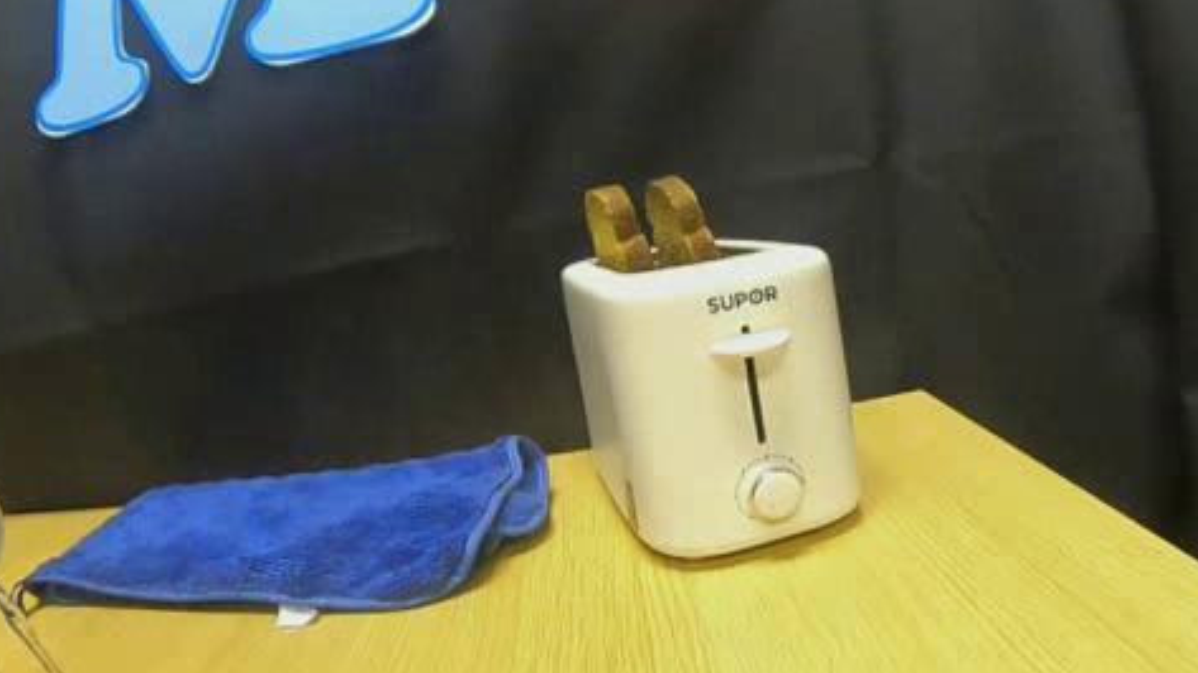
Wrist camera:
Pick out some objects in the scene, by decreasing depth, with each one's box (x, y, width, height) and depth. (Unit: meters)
1. blue towel: [23, 435, 527, 175], 0.441 m
2. white toaster: [562, 240, 297, 319], 0.393 m

